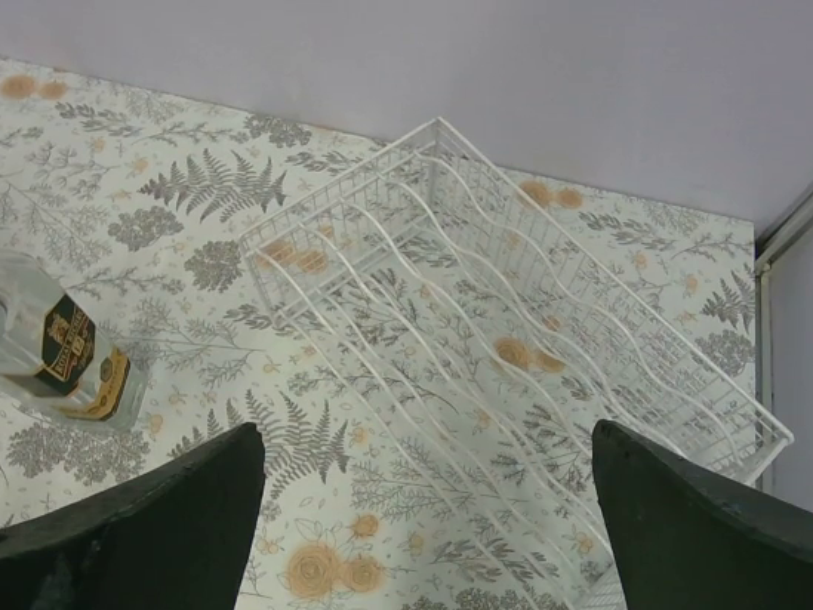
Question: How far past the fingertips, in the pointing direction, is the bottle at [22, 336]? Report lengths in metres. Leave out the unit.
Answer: 0.162

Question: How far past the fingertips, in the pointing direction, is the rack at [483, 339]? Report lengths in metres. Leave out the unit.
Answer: 0.300

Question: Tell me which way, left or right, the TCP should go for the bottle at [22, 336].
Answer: left

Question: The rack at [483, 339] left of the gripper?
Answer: No.

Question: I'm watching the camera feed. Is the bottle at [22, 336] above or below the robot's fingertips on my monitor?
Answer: Above.

